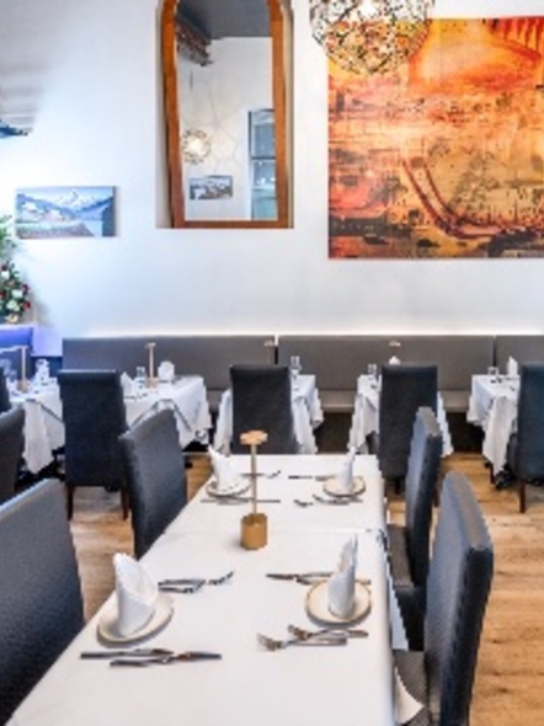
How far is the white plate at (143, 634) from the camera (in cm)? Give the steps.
Edge pixels: (96, 620), (172, 617)
Actual size: about 15.5 cm
Size in the image = sqrt((172 - 96)^2 + (620 - 617)^2) = 76 px
Focal length: about 720 px
Distance = focal length * actual size / size in the image = 720 * 15.5 / 76 = 146.8 cm
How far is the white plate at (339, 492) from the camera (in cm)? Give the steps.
Edge pixels: (322, 488), (366, 486)
Actual size: about 15.2 cm
Size in the image = sqrt((366 - 322)^2 + (488 - 486)^2) = 44 px
Distance = focal length * actual size / size in the image = 720 * 15.2 / 44 = 248.7 cm
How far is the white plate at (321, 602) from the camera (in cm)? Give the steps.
Edge pixels: (304, 603), (371, 603)
Actual size: about 14.5 cm
Size in the image = 371 - 304 = 67 px
Distance = focal length * actual size / size in the image = 720 * 14.5 / 67 = 155.8 cm
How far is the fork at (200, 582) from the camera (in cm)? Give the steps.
Edge pixels: (157, 587), (232, 578)
Actual size: about 17.5 cm
Size in the image = sqrt((232 - 157)^2 + (587 - 578)^2) = 76 px
Distance = focal length * actual size / size in the image = 720 * 17.5 / 76 = 165.8 cm
